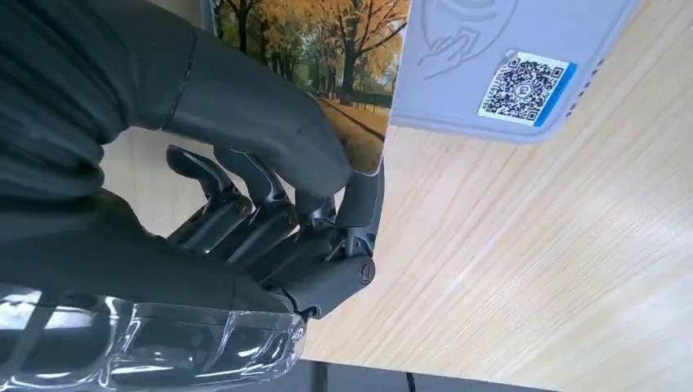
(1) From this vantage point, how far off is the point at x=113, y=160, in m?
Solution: It's about 0.149 metres away.
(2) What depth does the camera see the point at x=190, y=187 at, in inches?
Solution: I'd say 6.4 inches.
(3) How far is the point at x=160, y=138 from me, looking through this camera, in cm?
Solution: 14.5 centimetres from the camera.
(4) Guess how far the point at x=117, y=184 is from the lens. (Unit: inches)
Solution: The camera is 6.2 inches from the point at x=117, y=184.
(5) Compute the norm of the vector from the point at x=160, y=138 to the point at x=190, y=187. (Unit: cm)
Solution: About 2.7 centimetres apart.
